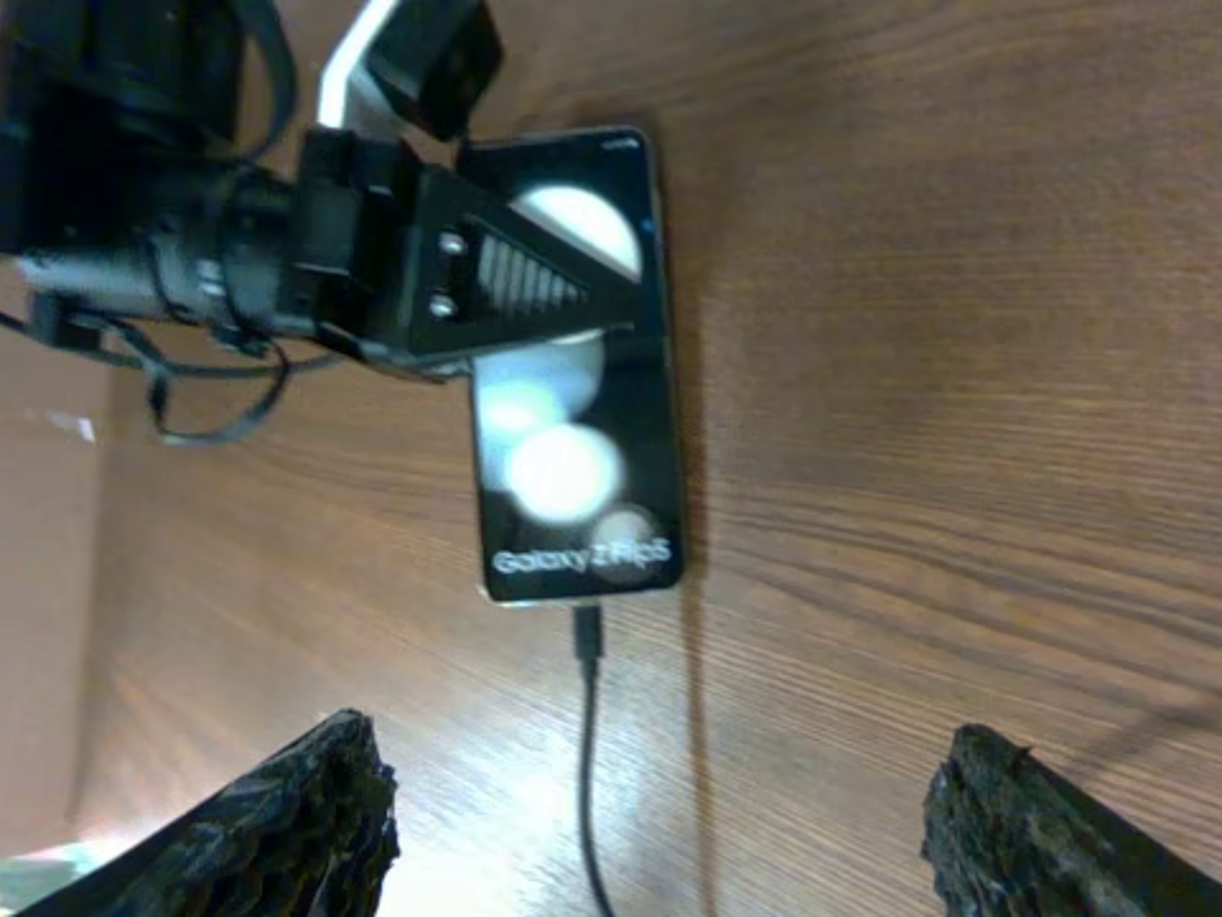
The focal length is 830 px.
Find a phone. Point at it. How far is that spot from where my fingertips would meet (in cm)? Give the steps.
Where the fingertips would meet: pixel (665, 760), depth ≈ 9.5 cm
Phone: pixel (581, 485), depth ≈ 28.8 cm
Ahead = object depth - fingertip depth = 28.8 - 9.5 = 19.3 cm
Right of the fingertips ≈ -3.0 cm
Down from the fingertips ≈ -2.5 cm
Distance = √(ahead² + right² + down²) = √(19.3² + (-3.0)² + (-2.5)²) = 19.7 cm
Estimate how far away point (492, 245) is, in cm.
27.4
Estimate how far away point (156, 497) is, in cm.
66.1
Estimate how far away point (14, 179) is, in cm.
23.2
